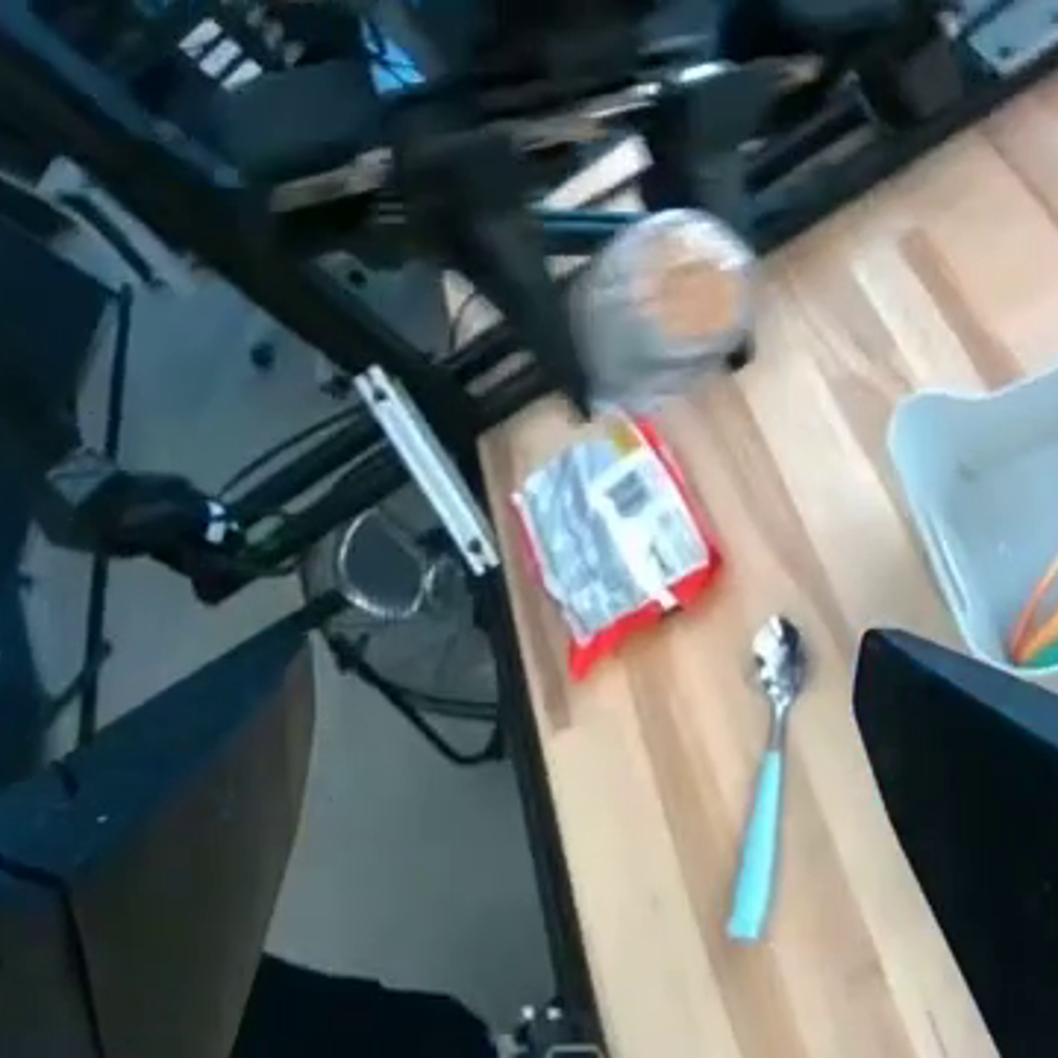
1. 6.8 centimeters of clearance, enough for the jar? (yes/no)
Yes.
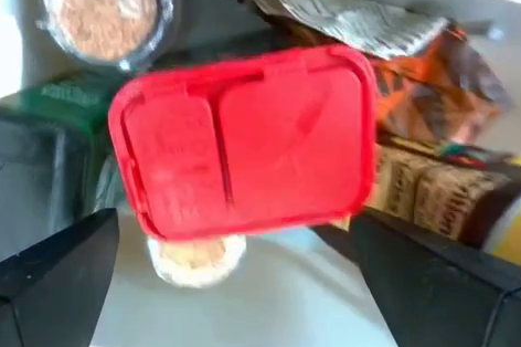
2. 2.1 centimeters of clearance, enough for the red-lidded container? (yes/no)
No.
